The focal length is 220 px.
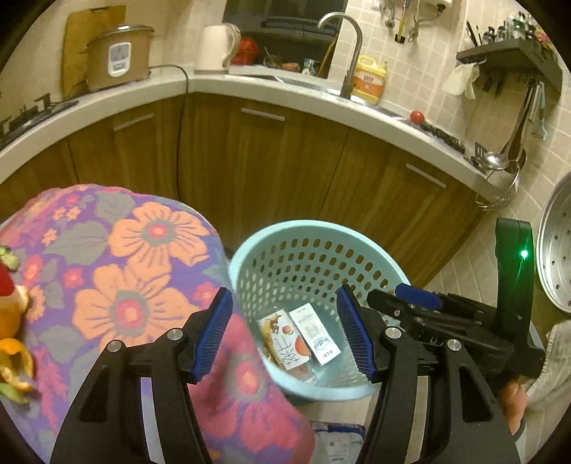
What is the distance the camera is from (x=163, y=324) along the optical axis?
143 mm

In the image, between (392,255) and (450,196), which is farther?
(392,255)

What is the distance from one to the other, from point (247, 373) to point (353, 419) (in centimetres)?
45.7

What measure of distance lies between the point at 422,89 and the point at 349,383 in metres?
1.181

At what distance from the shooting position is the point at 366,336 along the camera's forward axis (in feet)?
0.248

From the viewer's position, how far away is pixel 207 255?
7.96 inches

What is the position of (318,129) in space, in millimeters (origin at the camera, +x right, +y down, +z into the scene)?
(90, -292, 547)

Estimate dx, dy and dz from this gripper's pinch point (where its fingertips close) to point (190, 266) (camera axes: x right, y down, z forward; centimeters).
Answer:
(-8.6, -0.8, 5.5)

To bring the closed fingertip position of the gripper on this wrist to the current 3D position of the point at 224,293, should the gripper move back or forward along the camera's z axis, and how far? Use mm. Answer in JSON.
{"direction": "back", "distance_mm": 26}

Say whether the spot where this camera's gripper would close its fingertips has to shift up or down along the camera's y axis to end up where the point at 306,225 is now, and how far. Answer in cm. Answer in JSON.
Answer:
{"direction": "up", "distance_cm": 5.3}

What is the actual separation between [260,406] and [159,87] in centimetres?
69.5

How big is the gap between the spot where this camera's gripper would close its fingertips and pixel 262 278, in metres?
0.236

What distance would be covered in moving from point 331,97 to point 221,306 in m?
0.617

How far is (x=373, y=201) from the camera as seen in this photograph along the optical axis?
0.625 meters

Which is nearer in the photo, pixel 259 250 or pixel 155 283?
pixel 155 283

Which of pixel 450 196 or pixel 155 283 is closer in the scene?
pixel 155 283

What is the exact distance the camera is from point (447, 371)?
4.9cm

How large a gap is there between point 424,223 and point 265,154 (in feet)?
1.802

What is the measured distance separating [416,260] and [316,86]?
852 millimetres

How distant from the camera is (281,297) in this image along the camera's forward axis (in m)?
0.430

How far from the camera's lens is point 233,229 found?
0.912 metres

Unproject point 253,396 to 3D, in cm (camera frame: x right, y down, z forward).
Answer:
(-2.2, 11.1, 12.3)

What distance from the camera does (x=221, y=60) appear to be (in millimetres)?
646

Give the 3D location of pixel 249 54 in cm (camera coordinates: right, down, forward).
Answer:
(-19.7, -99.9, 88.3)

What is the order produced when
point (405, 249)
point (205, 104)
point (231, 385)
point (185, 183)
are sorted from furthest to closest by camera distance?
point (185, 183), point (405, 249), point (205, 104), point (231, 385)

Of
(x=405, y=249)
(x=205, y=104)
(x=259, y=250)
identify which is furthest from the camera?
(x=405, y=249)

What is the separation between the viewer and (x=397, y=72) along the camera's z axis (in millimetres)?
724
